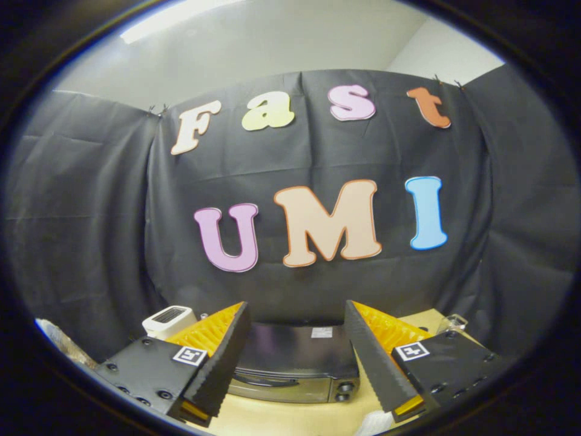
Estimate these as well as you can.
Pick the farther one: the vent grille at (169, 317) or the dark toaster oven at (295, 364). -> The vent grille, by depth.
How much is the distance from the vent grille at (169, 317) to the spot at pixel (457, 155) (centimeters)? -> That's roughly 137.9cm.
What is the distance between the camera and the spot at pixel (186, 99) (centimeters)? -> 81.6cm, roughly.
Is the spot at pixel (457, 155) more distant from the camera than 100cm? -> No.
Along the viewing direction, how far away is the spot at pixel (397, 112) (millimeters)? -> About 626mm.
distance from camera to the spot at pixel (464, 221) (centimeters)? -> Close to 58.3cm.
